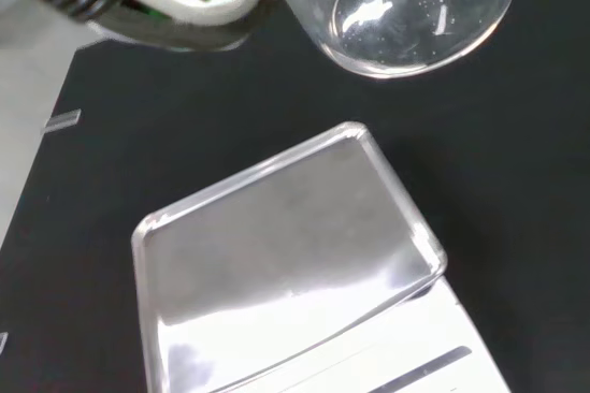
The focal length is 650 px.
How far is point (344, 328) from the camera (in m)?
0.370
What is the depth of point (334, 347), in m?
0.373
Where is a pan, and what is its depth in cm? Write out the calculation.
Pixel: (285, 248)
Edge pixels: (141, 327), (410, 197)
Size in the image = √((410 - 141)² + (327 - 197)²) = 299 px
Actual size ≈ 18.7 cm
Distance from the camera = focal length × actual size / size in the image = 650 × 18.7 / 299 = 40.7 cm
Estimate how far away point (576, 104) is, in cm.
44.7
